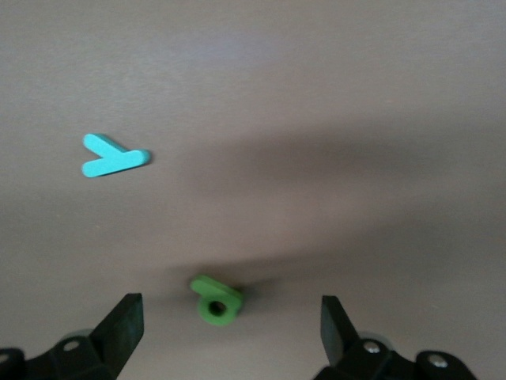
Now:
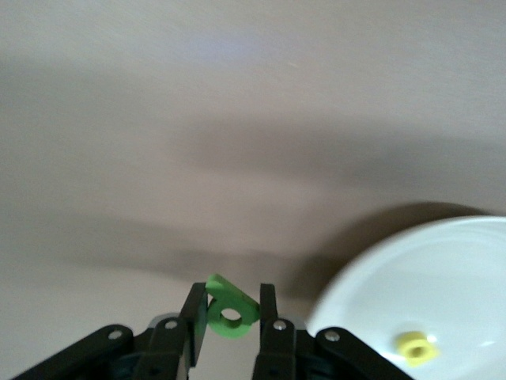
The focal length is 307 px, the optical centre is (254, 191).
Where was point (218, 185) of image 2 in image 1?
[441, 114]
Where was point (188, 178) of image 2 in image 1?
[406, 117]
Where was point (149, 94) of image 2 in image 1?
[349, 36]
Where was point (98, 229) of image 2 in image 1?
[316, 212]
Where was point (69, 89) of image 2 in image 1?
[265, 61]
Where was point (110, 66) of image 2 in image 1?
[303, 21]
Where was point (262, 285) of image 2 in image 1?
on the gripper
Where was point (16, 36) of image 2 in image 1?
[207, 26]
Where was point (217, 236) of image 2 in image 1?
[450, 175]
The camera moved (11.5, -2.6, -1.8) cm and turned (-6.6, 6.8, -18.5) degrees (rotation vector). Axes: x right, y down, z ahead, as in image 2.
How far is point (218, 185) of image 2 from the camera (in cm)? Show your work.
In image 1: (441, 114)
Lens distortion: small
With the camera's turn undone = (441, 114) rotated by (6.6, -6.8, 18.5) degrees = (418, 138)
Parallax in x = 418 − 218 = 200 px
Pixels from centre = 418 − 254 = 164 px
Depth = (focal length × move right − pixels from centre × move ahead) / parallax = (307 × 11.5 − 164 × (-1.8)) / 200 = (3530.5 − (-295.2)) / 200 = 3825.7 / 200 = 19.1 cm
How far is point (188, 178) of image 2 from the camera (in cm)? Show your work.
In image 1: (406, 117)
Lens distortion: small
With the camera's turn undone = (406, 117) rotated by (6.6, -6.8, 18.5) degrees = (387, 130)
Parallax in x = 387 − 188 = 199 px
Pixels from centre = 387 − 254 = 133 px
Depth = (focal length × move right − pixels from centre × move ahead) / parallax = (307 × 11.5 − 133 × (-1.8)) / 199 = (3530.5 − (-239.4)) / 199 = 3769.9 / 199 = 18.9 cm
